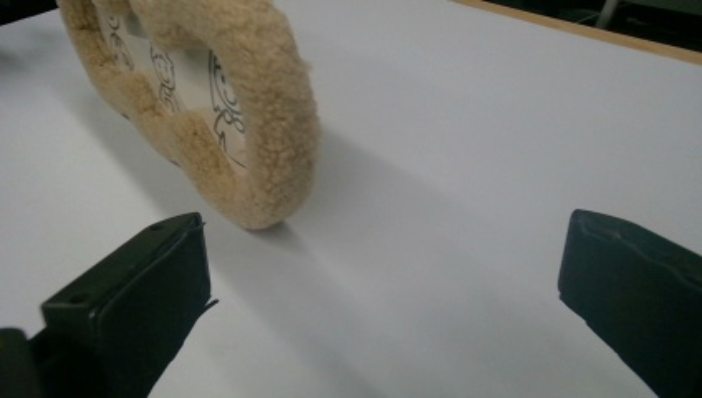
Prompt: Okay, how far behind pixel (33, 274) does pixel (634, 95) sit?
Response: approx. 8.5 centimeters

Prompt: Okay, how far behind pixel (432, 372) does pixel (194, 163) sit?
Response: approx. 6.0 centimeters

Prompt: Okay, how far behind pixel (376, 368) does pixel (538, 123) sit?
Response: approx. 10.9 centimeters

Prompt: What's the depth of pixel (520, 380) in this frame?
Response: approx. 16.2 centimeters

